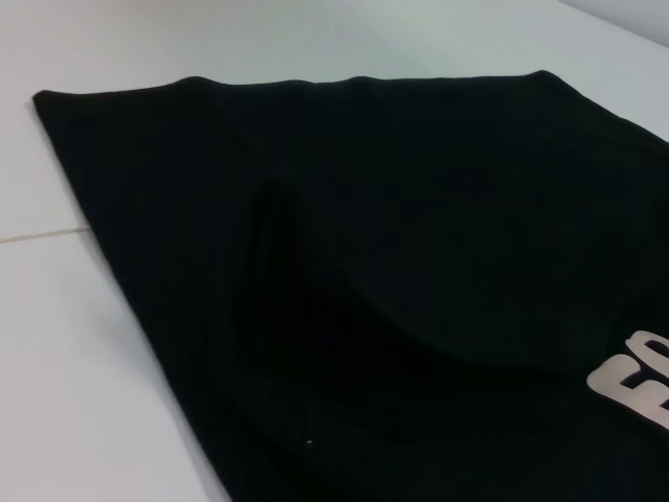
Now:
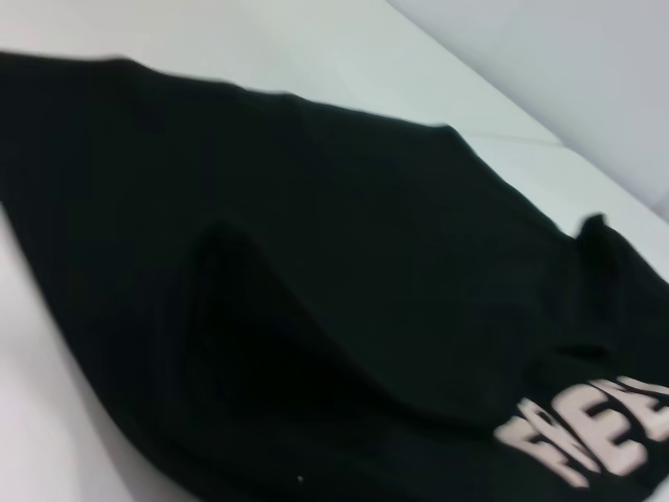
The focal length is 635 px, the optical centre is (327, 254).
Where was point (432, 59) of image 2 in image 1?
[641, 57]
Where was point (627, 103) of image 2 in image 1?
out of view
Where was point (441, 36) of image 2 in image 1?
[643, 26]
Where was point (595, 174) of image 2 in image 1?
out of view
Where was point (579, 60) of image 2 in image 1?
out of view
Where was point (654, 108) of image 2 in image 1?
out of view
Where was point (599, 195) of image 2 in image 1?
out of view
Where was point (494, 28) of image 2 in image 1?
out of view
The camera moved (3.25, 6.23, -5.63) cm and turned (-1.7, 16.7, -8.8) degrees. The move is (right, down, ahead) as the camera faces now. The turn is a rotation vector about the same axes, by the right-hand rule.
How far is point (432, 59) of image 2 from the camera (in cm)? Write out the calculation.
Match in image 1: (641, 57)
Lens distortion: small
Without the rotation = (641, 57) rotated by (1.7, -16.7, 8.8) degrees = (461, 89)
Shift in y = 89 - 59 = 30 px
Pixels from centre = 89 - 254 = -165 px
Depth = (focal length * move down - pixels from centre * move ahead) / shift = (635 * 6.23 - (-165) * (-5.63)) / 30 = (3956.05 - 928.95) / 30 = 3027.1 / 30 = 100.9 cm
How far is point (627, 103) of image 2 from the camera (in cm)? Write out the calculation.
Match in image 1: out of view, so can't triangulate
Depth by eye ≈ 95.6 cm
